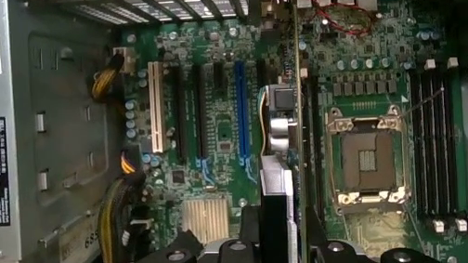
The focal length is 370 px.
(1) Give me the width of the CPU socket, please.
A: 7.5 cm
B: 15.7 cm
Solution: A
